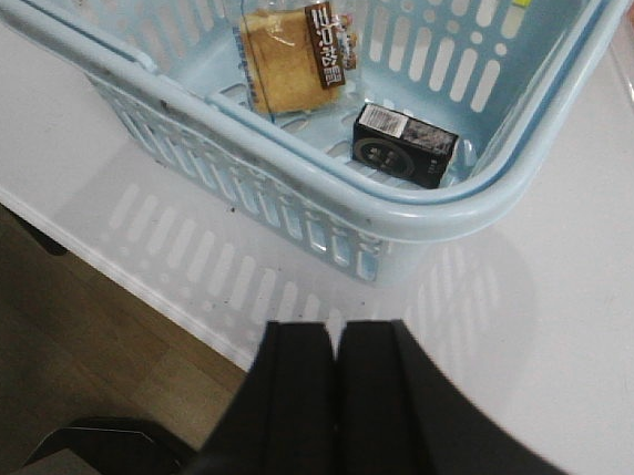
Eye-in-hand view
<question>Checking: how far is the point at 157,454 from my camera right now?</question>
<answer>about 109.8 centimeters</answer>
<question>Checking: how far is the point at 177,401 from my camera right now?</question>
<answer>about 116.2 centimeters</answer>
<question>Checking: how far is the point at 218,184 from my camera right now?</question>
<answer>about 39.7 centimeters</answer>
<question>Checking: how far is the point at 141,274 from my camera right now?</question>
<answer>about 40.9 centimeters</answer>
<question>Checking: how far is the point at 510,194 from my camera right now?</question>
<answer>about 22.4 centimeters</answer>
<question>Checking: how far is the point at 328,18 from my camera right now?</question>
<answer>about 39.6 centimeters</answer>
